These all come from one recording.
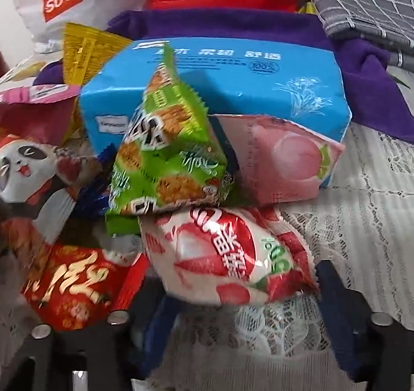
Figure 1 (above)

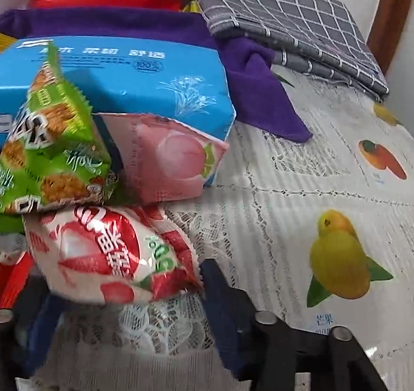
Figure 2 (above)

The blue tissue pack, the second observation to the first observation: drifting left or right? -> right
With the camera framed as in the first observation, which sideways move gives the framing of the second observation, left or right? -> right
